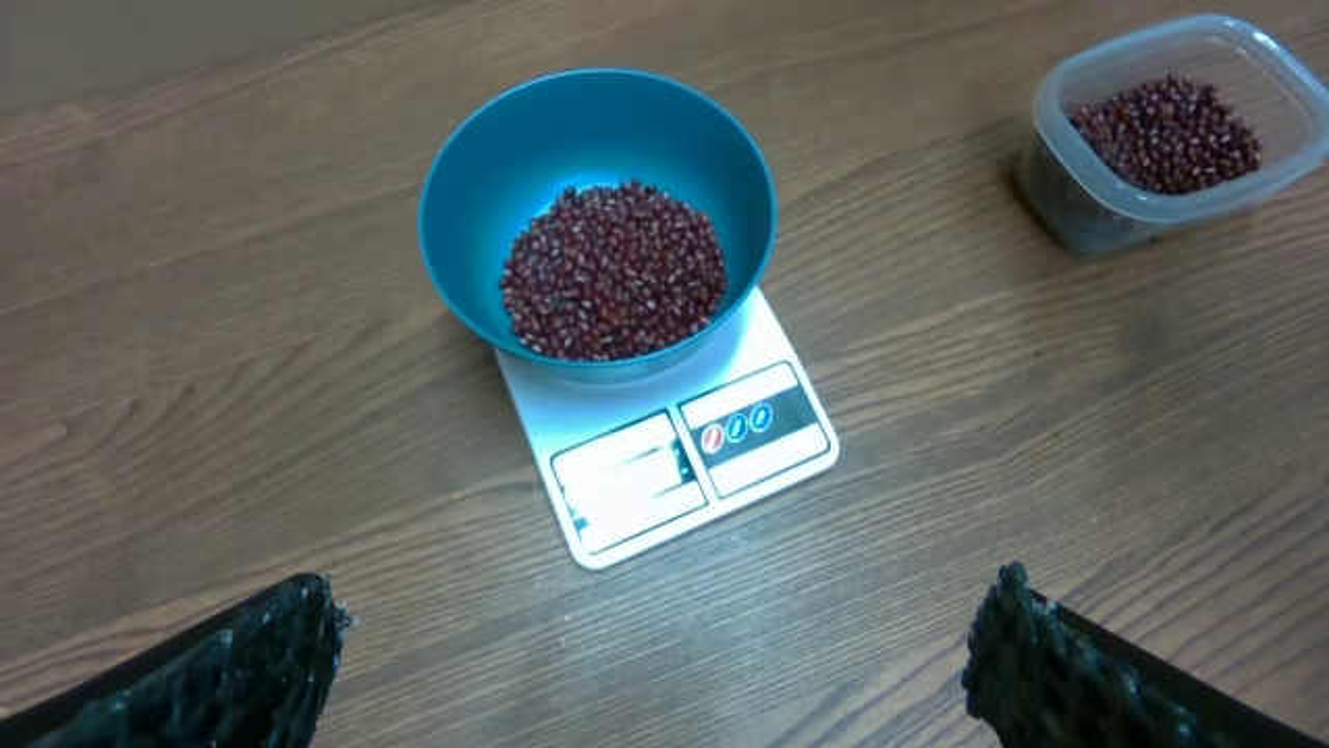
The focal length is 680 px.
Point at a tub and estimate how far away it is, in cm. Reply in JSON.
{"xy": [1080, 208], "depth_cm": 39.0}
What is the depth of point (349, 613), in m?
0.340
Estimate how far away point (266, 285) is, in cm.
41.4
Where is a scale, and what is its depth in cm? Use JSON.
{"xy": [686, 449], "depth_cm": 35.6}
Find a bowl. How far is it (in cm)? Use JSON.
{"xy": [478, 169], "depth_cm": 34.7}
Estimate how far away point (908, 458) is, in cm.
37.5
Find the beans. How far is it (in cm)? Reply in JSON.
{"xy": [613, 271], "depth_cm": 36.4}
